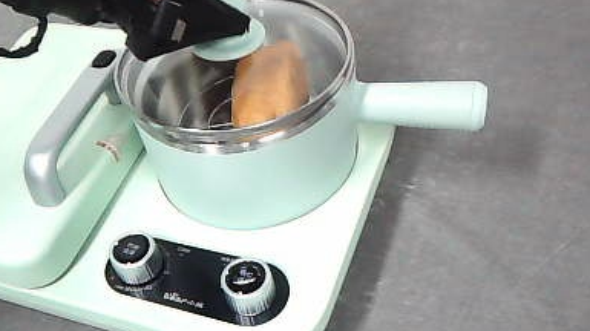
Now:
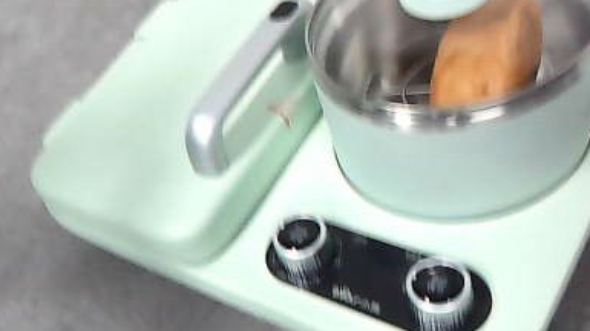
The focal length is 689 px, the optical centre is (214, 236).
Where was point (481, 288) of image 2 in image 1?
[280, 278]
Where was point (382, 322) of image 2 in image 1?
[206, 317]
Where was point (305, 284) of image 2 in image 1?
[141, 292]
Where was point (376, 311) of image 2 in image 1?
[200, 309]
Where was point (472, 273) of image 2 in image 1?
[272, 266]
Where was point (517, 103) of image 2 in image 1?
[293, 124]
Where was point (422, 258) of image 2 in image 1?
[233, 259]
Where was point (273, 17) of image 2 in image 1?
[95, 65]
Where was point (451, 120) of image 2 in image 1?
[246, 141]
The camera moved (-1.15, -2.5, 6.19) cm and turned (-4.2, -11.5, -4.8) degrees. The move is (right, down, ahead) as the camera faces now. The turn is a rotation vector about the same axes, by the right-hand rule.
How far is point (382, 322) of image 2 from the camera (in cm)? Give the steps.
Same point in image 1: (206, 317)
Lens distortion: small
Corrected for the turn = (206, 317) rotated by (4.2, 11.5, 4.8) degrees = (341, 272)
Parallax in y = 272 - 322 = -50 px
Pixels from centre = 272 - 236 = 36 px
Depth = (focal length * move down - pixels from centre * move ahead) / parallax = (689 * (-2.5) - 36 * 6.19) / (-50) = (-1722.5 - 222.84) / (-50) = -1945.34 / (-50) = 38.9 cm
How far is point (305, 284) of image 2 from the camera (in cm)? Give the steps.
Same point in image 1: (141, 292)
Lens distortion: small
Corrected for the turn = (141, 292) rotated by (4.2, 11.5, 4.8) degrees = (277, 241)
Parallax in y = 241 - 284 = -43 px
Pixels from centre = 241 - 236 = 5 px
Depth = (focal length * move down - pixels from centre * move ahead) / parallax = (689 * (-2.5) - 5 * 6.19) / (-43) = (-1722.5 - 30.95) / (-43) = -1753.45 / (-43) = 40.8 cm
